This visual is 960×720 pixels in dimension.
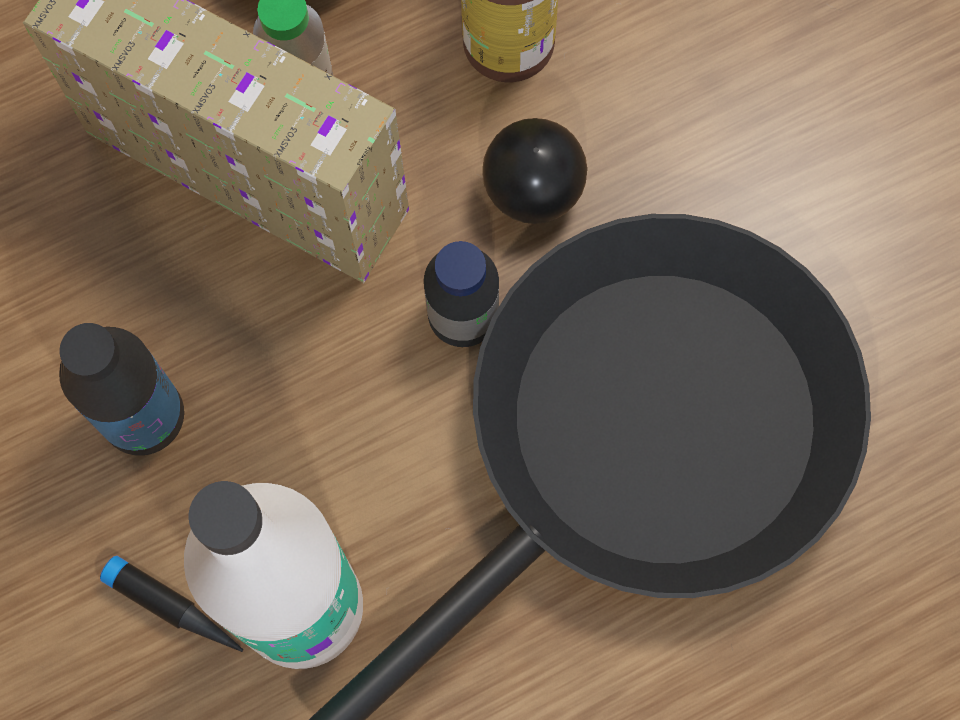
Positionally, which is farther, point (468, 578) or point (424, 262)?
point (424, 262)

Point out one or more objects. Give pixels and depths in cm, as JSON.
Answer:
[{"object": "box", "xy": [232, 121], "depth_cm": 92.4}]

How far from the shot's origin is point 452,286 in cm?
96.5

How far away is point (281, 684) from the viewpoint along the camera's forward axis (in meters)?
0.994

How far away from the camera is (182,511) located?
40.32 inches

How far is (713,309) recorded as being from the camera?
1053mm

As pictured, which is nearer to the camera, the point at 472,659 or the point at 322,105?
the point at 322,105

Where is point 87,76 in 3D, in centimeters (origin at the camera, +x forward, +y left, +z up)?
(97.2, 23.1, 16.7)

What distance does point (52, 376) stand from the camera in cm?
104.9

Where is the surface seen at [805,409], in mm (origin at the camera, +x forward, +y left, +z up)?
(1034, -204, -31)

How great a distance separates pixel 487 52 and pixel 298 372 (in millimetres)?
240

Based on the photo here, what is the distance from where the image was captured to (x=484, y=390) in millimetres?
1004

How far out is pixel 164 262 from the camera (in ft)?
3.508

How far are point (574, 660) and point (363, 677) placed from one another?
140mm

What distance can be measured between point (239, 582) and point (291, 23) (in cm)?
38.3

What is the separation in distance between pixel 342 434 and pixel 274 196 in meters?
0.157

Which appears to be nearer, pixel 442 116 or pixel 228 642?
pixel 228 642

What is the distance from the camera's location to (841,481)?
98.8 cm
